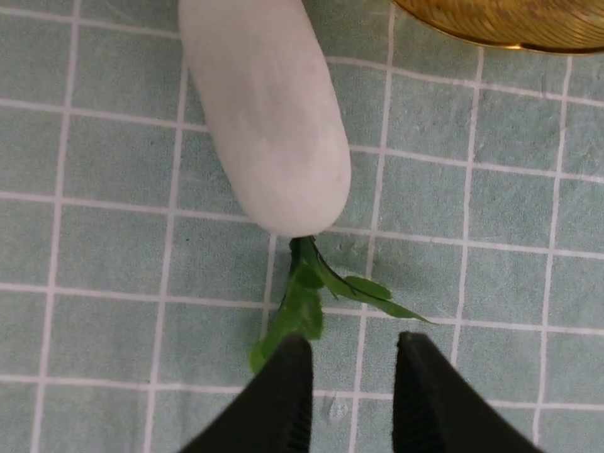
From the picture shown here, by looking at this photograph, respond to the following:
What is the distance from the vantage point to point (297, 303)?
26.7 cm

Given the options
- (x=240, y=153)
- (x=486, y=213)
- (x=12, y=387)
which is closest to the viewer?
(x=240, y=153)

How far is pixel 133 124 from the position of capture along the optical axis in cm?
26.4

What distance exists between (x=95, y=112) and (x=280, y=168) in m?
0.096

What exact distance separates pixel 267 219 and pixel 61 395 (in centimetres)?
12.3

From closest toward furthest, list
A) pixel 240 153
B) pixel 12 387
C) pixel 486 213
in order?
1. pixel 240 153
2. pixel 12 387
3. pixel 486 213

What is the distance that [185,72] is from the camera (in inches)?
10.52

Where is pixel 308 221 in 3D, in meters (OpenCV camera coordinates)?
(0.003, -0.002, 0.237)

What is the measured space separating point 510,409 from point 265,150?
7.18 inches

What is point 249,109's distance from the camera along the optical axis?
0.224 m

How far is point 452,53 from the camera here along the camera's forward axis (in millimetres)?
279

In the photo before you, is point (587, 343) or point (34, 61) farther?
point (587, 343)

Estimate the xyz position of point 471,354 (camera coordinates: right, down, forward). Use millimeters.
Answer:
(86, 65, 281)

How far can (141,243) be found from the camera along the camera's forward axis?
26.4 cm

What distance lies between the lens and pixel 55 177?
0.261 meters

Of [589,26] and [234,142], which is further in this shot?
[589,26]

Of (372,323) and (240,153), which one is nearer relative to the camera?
(240,153)

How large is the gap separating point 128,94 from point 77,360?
12.2 centimetres

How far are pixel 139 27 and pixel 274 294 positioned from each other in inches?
5.36

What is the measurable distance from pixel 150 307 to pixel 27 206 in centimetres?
6.9

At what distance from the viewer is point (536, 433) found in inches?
11.21

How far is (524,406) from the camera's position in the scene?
0.931ft

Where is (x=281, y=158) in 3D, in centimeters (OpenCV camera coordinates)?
(-0.8, -2.7, 22.4)
